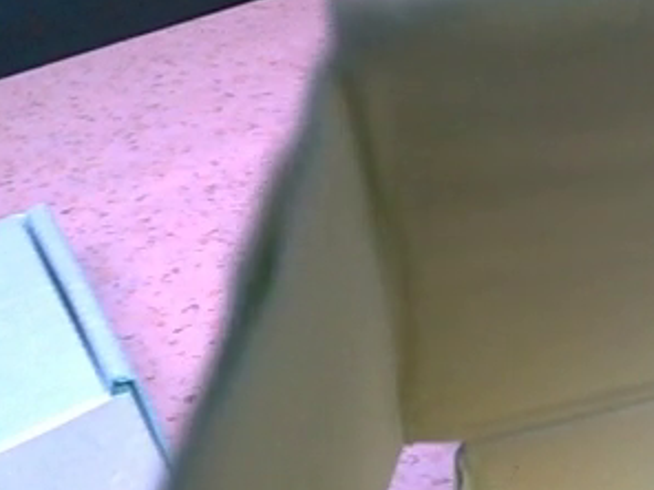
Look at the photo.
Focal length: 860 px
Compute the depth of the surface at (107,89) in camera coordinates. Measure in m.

From where the picture was taken, the surface at (107,89) is about 0.464 m away.

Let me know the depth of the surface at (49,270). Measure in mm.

Measured from the camera, the surface at (49,270) is 255 mm away.

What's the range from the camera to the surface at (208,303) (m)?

In this image, the depth of the surface at (208,303) is roughly 0.298 m.

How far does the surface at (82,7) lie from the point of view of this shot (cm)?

The z-distance from the camera to the surface at (82,7) is 50.3 cm.

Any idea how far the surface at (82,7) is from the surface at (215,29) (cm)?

Going straight from the surface at (82,7) to the surface at (215,29) covers 7.0 cm.

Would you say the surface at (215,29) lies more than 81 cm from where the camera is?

No.

